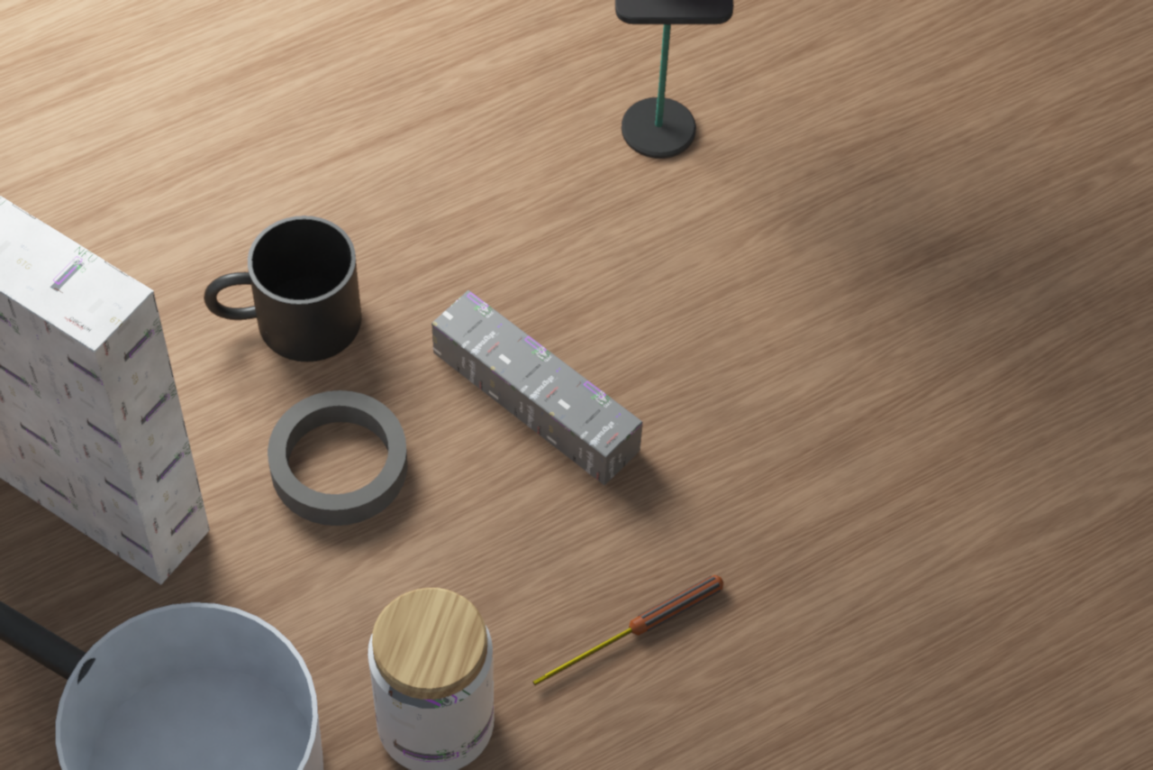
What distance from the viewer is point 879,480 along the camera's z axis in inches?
67.35

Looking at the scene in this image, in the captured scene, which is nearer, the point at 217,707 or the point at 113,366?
the point at 113,366

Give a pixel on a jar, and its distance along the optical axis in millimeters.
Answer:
[432,680], 1469 millimeters

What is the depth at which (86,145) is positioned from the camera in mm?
1862

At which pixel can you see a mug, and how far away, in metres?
(298, 274), 1.788 metres

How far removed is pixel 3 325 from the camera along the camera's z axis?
1453 millimetres

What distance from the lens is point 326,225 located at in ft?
5.676

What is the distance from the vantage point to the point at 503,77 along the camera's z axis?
1909mm

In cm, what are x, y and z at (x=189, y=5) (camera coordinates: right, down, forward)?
(-32.9, -32.2, 194.4)

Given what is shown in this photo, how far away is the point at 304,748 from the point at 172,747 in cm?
9.1

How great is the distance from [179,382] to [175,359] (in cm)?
2.2

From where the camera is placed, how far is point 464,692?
1.483 metres

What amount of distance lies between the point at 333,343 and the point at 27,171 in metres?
0.311

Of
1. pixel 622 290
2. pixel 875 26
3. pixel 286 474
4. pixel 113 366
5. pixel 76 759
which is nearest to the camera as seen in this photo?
pixel 113 366

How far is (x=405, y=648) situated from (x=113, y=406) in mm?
243

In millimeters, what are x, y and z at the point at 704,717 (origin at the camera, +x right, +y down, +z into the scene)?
(90, 233, 1605)

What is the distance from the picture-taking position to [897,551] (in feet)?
5.508

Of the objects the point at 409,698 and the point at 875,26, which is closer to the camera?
the point at 409,698

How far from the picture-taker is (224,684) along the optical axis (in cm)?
160.5
